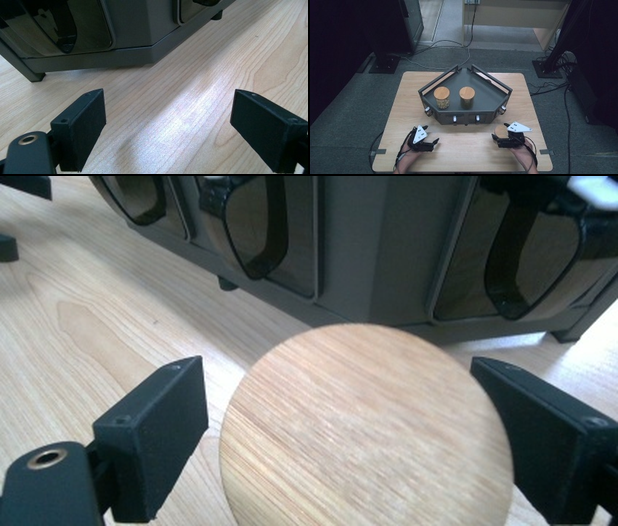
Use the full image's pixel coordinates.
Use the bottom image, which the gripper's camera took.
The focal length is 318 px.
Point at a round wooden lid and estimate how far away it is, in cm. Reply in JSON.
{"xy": [365, 429], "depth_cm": 7.8}
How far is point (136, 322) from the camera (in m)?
0.218
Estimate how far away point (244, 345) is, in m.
0.201
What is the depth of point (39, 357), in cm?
20.1
